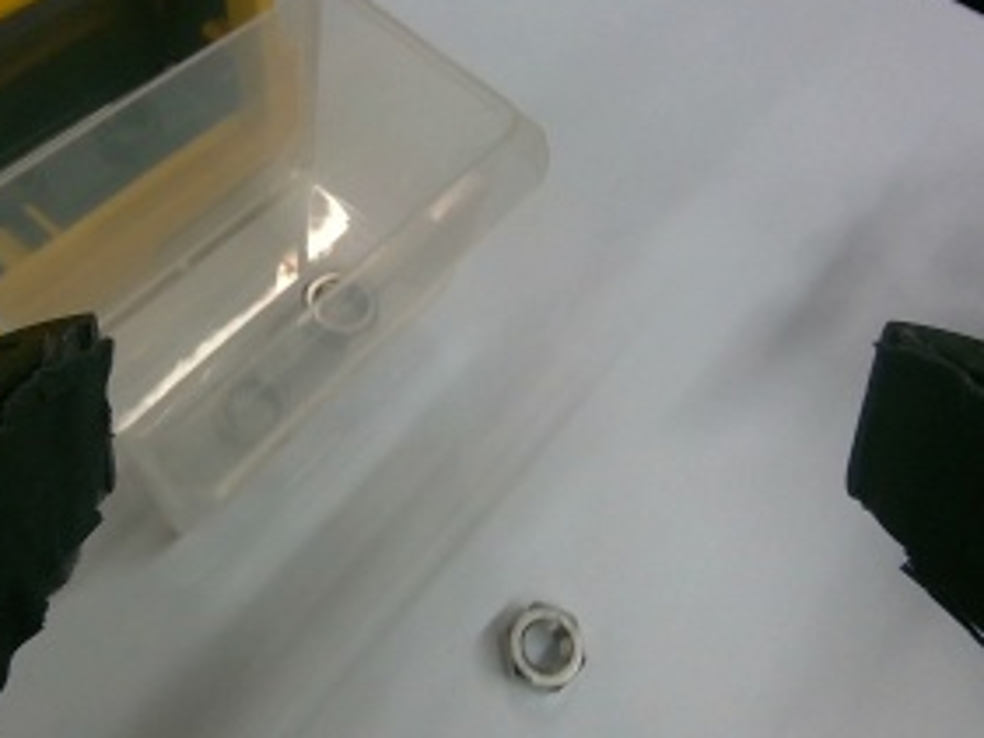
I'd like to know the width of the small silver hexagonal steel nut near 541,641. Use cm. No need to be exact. 2
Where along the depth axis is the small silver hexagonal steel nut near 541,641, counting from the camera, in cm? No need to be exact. 22
